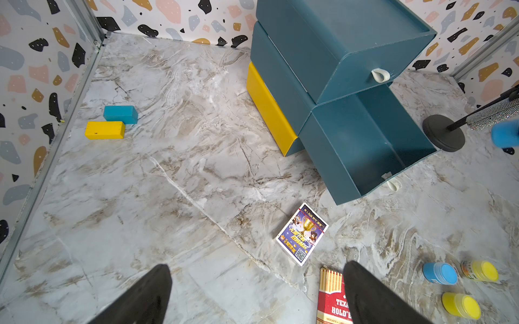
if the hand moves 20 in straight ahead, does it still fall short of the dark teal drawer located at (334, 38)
no

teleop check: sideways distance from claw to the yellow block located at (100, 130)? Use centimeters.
left: 29.3 cm

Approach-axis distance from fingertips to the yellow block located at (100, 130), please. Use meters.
0.270 m

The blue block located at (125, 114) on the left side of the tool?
yes

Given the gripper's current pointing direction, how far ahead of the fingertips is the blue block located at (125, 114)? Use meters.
0.293 m

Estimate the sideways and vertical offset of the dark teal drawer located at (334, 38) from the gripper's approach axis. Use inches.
right: 3.5 in / up: 4.6 in

